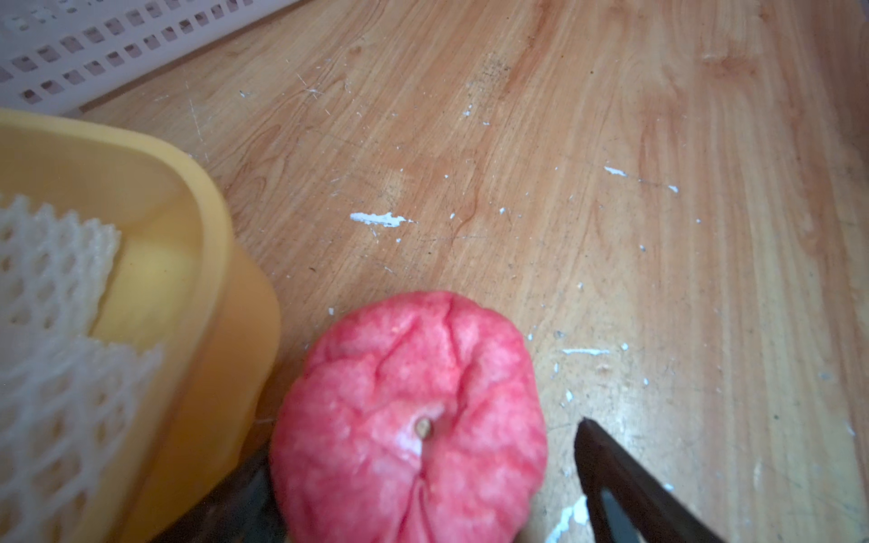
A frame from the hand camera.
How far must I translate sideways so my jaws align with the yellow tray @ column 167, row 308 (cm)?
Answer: 11.7 cm left to line up with the yellow tray @ column 167, row 308.
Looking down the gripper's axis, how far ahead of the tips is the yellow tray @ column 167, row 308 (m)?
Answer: Around 0.046 m forward.
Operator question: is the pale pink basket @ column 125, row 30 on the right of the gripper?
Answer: no
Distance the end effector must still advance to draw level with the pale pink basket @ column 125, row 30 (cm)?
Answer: About 13.9 cm, forward only.
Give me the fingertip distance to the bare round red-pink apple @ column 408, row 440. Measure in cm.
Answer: The gap is 2.7 cm.
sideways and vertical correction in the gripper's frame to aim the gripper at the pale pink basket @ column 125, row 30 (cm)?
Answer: In the end effector's frame, pointing the fingers straight at the pale pink basket @ column 125, row 30 calls for a shift of 17.2 cm left and 11.9 cm up.
